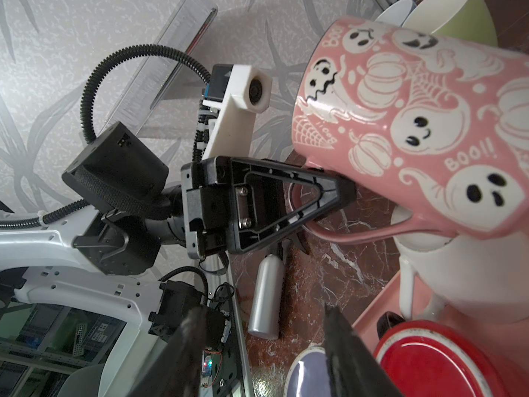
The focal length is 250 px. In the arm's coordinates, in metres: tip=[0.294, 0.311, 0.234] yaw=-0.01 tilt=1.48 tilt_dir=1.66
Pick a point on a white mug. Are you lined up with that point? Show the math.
White mug: pixel (489, 277)
Going straight down, the gripper lands: below the picture
Error right in the picture ~ 0.061 m
Error up in the picture ~ 0.053 m
Picture right, in the arm's axes = (cos(yaw), sin(yaw)) = (cos(-0.01), sin(-0.01)) = (1.000, -0.010)
Picture up, in the arm's axes = (-sin(yaw), cos(yaw)) = (0.010, 1.000)
Move = error right * picture right + error up * picture up = 0.061 * (1.000, -0.010) + 0.053 * (0.010, 1.000) = (0.062, 0.052) m
Target = tip + move = (0.294, 0.311) + (0.062, 0.052) = (0.356, 0.363) m
Distance to move = sqrt(0.062**2 + 0.052**2) = 0.081 m
Lined up (within 0.02 m)? 0.081 >= 0.02, so no
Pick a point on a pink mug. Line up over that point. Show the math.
Pink mug: pixel (460, 126)
Going straight down, the gripper lands: below the picture
Error right in the picture ~ 0.095 m
Error up in the picture ~ 0.049 m
Picture right, in the arm's axes = (cos(yaw), sin(yaw)) = (cos(-0.01), sin(-0.01)) = (1.000, -0.010)
Picture up, in the arm's axes = (-sin(yaw), cos(yaw)) = (0.010, 1.000)
Move = error right * picture right + error up * picture up = 0.095 * (1.000, -0.010) + 0.049 * (0.010, 1.000) = (0.095, 0.048) m
Target = tip + move = (0.294, 0.311) + (0.095, 0.048) = (0.389, 0.359) m
Distance to move = sqrt(0.095**2 + 0.048**2) = 0.106 m
Lined up before moving (within 0.02 m)? 0.106 >= 0.02, so no
